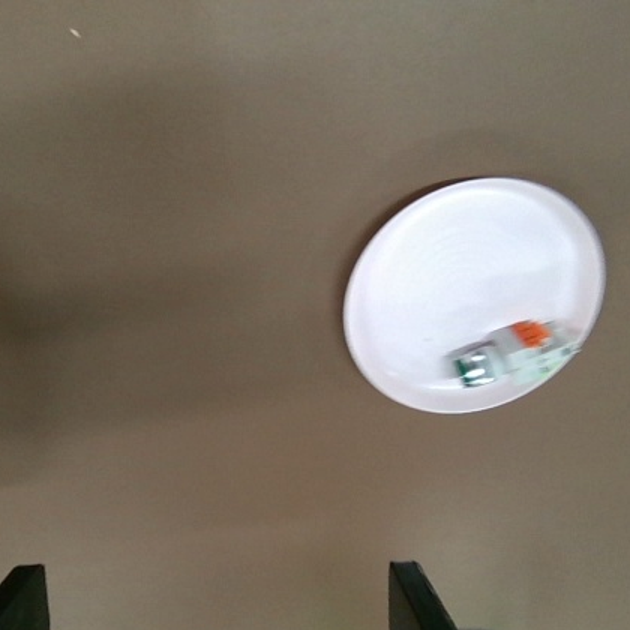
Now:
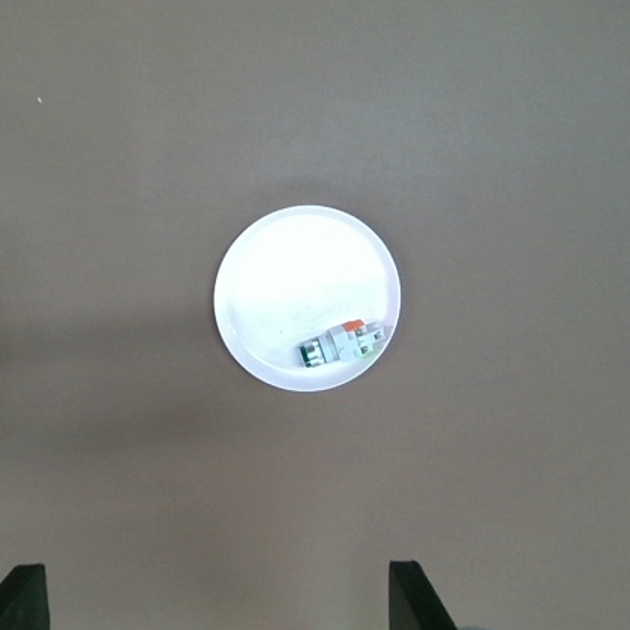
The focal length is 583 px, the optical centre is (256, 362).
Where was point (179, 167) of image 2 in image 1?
[293, 124]
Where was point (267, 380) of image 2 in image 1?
[406, 401]
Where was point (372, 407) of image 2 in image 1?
[535, 418]
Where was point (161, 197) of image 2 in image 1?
[266, 169]
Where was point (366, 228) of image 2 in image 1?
[565, 203]
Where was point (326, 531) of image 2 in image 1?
[461, 546]
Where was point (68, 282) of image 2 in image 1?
[141, 292]
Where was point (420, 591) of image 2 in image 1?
on the gripper
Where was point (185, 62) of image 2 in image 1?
out of view
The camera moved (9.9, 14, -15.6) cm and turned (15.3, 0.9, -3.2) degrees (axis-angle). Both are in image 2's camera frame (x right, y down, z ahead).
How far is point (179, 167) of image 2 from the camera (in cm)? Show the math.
Match in image 1: (293, 124)
Lens distortion: small
Without the rotation = (293, 124) rotated by (-15.3, -0.9, 3.2) degrees = (290, 293)
Shift in y = 293 - 167 = 126 px
Pixels from centre = 293 - 362 = -69 px
Depth = (focal length * move down - pixels from centre * move ahead) / shift = (583 * 14 - (-69) * (-15.6)) / 126 = (8162 - 1076.4) / 126 = 7085.6 / 126 = 56.2 cm
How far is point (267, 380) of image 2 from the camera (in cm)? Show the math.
Match in image 1: (406, 401)
Lens distortion: small
Without the rotation = (406, 401) rotated by (-15.3, -0.9, 3.2) degrees = (398, 572)
Shift in y = 572 - 380 = 192 px
Pixels from centre = 572 - 362 = 210 px
Depth = (focal length * move down - pixels from centre * move ahead) / shift = (583 * 14 - 210 * (-15.6)) / 192 = (8162 - (-3276)) / 192 = 11438 / 192 = 59.6 cm
